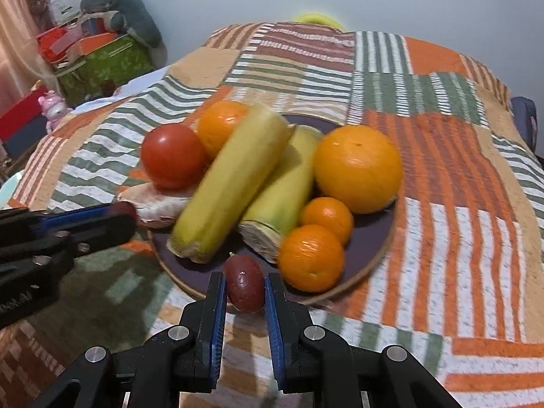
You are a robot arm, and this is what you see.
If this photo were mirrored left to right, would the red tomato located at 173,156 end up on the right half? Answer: yes
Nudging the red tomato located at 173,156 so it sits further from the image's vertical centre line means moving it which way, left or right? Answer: left
